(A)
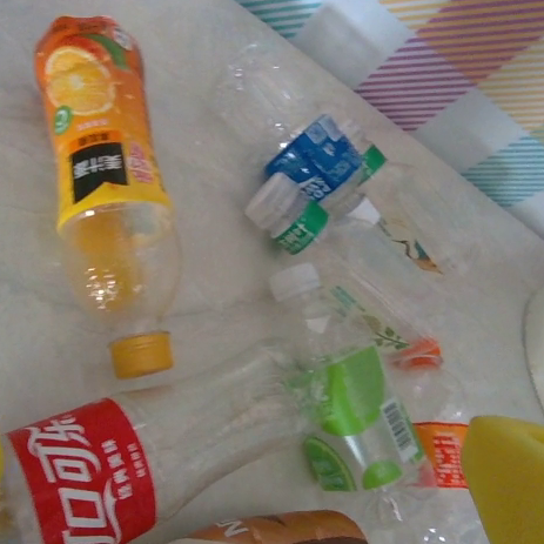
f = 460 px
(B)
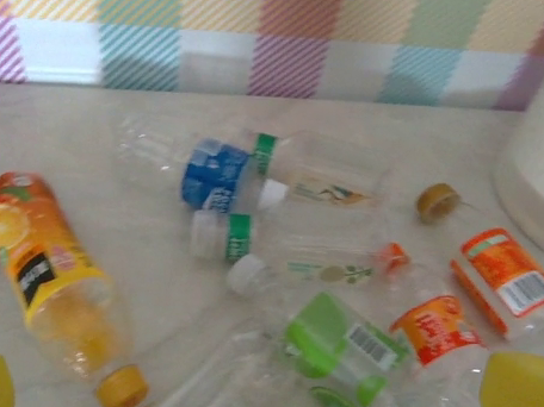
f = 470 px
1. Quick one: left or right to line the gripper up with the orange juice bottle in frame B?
left
